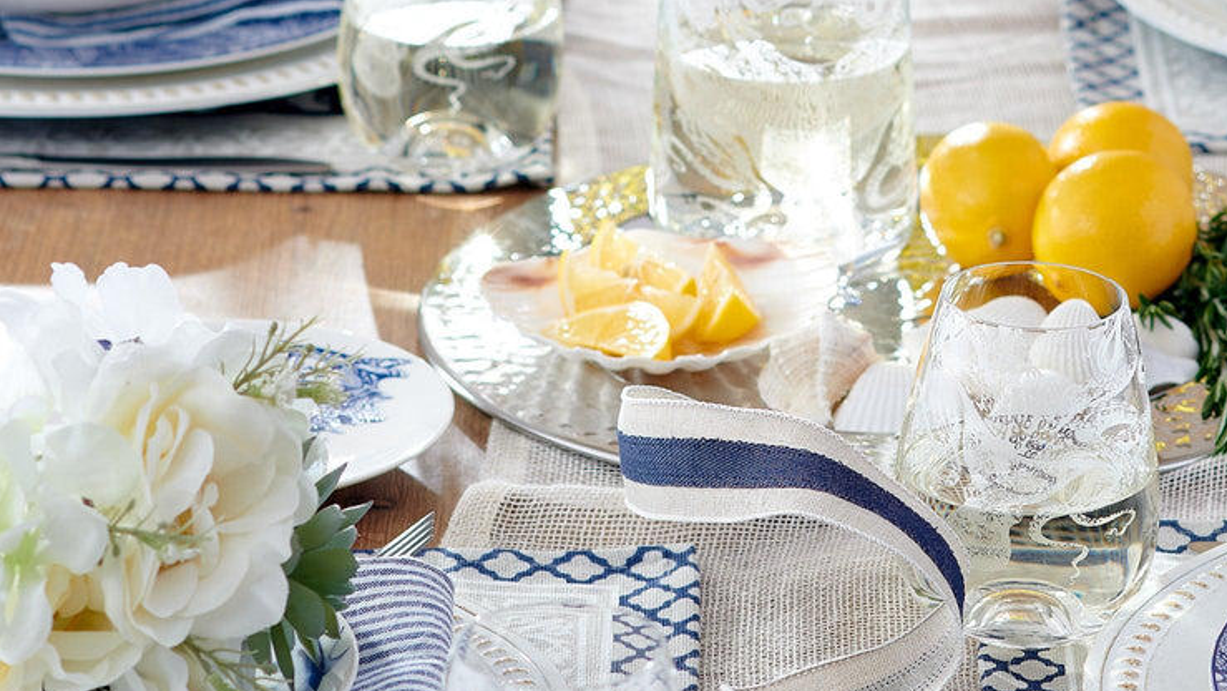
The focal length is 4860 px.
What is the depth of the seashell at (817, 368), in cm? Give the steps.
Opposite edges: (845, 318), (776, 410)
True size ≈ 3.9 cm
Size in the image = √((845 - 776)² + (410 - 318)²) = 115 px
Depth = focal length · true size / size in the image = 4860 · 3.9 / 115 = 164.8 cm
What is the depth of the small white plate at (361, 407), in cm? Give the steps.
Opposite edges: (291, 406), (453, 406)
True size ≈ 5.4 cm
Size in the image = 453 - 291 = 162 px
Depth = focal length · true size / size in the image = 4860 · 5.4 / 162 = 162.0 cm
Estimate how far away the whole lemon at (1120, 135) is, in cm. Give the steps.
Opposite edges: (1047, 147), (1191, 160)
True size ≈ 5.1 cm
Size in the image = √((1191 - 1047)² + (160 - 147)²) = 145 px
Depth = focal length · true size / size in the image = 4860 · 5.1 / 145 = 170.9 cm
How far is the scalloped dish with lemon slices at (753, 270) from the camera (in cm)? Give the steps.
Opposite edges: (492, 263), (806, 324)
True size ≈ 11.1 cm
Size in the image = √((806 - 492)² + (324 - 263)²) = 320 px
Depth = focal length · true size / size in the image = 4860 · 11.1 / 320 = 168.6 cm
